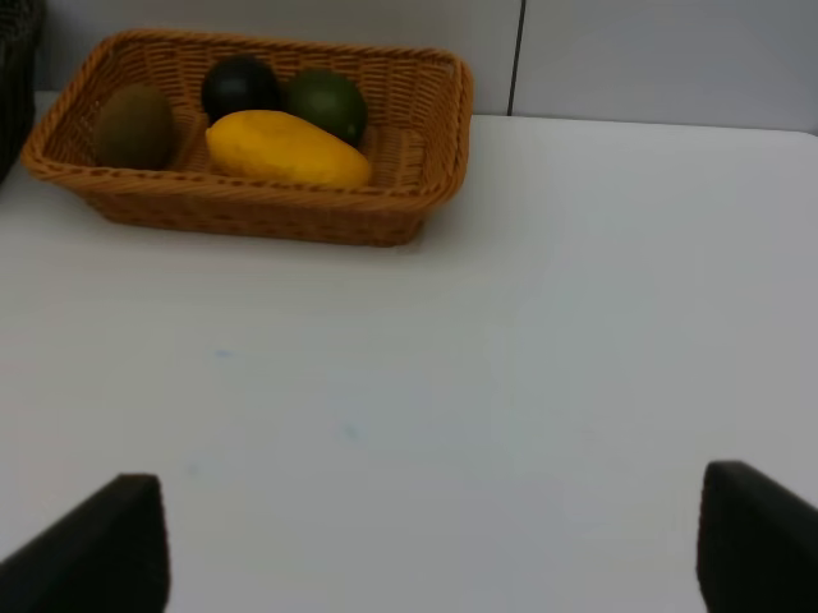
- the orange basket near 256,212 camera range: 53 cm
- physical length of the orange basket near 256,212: 30 cm
